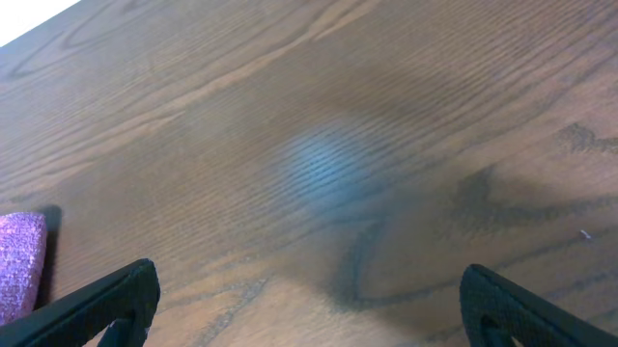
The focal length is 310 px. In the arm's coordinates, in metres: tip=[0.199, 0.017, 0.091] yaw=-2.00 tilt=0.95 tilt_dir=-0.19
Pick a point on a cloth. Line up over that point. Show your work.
Cloth: at (22, 226)
Spot straight below the gripper: (361, 309)
Error right in the picture ≈ -0.276 m
Error up in the picture ≈ 0.065 m
Picture right, in the arm's axes = (cos(yaw), sin(yaw)) = (cos(-2.00), sin(-2.00)) = (-0.416, -0.909)
Picture up, in the arm's axes = (-sin(yaw), cos(yaw)) = (0.909, -0.416)
Move = error right × picture right + error up × picture up = -0.276 × (-0.416, -0.909) + 0.065 × (0.909, -0.416) = (0.174, 0.224) m
Goal = tip + move = (0.199, 0.017) + (0.174, 0.224) = (0.373, 0.241) m
Distance to move = √(0.174² + 0.224²) = 0.284 m
Lined up before moving (within 0.02 m)? 0.284 ≥ 0.02, so no
